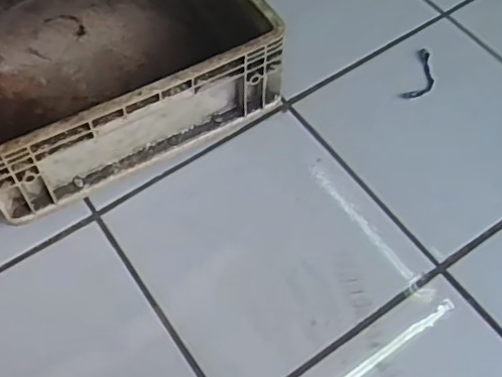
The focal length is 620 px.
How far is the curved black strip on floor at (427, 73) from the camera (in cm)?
88.7
